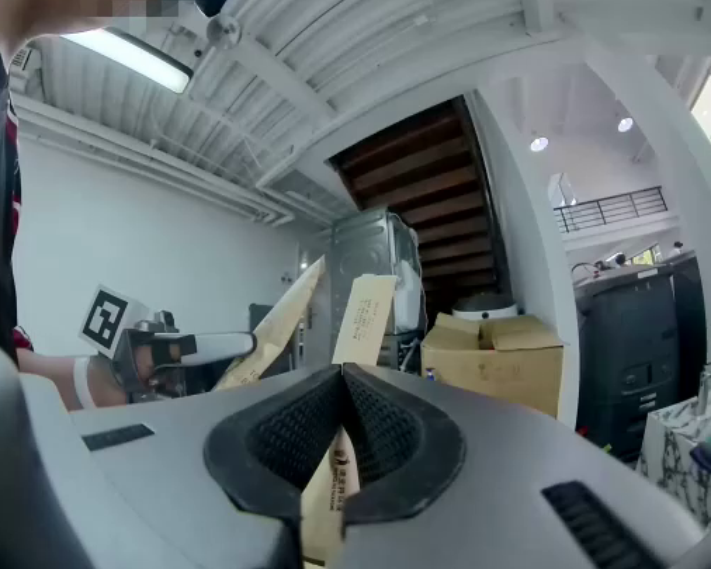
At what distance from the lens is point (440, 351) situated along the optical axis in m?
0.785

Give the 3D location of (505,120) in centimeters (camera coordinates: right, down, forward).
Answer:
(87.2, -90.9, 85.2)

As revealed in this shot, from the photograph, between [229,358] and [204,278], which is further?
[204,278]

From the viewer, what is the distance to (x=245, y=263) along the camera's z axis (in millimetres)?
2340

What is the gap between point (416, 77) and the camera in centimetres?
94.5

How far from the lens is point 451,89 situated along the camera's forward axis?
97.8cm

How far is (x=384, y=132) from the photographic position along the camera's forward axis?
61.18 inches

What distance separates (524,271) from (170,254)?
3047 mm

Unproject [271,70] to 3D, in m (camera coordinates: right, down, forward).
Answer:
(-0.538, -1.345, 0.901)

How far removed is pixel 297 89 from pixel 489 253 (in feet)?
7.921

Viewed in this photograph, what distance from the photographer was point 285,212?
2381mm

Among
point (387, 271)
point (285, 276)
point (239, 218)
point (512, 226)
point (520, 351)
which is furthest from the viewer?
point (285, 276)

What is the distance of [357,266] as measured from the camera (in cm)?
138.1

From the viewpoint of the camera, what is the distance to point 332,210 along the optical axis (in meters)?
2.519

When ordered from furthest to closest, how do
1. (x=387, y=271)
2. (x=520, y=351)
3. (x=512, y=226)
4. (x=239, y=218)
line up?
1. (x=239, y=218)
2. (x=512, y=226)
3. (x=387, y=271)
4. (x=520, y=351)

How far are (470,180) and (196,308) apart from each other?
284.4cm

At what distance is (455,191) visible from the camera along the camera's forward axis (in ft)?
5.798

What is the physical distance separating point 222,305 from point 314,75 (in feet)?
7.512

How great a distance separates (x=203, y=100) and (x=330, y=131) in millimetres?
1103

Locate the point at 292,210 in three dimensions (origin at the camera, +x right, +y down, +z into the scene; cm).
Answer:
(-78.6, -92.2, 248.4)

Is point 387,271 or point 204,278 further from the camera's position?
point 204,278

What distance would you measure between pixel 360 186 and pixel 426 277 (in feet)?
4.711
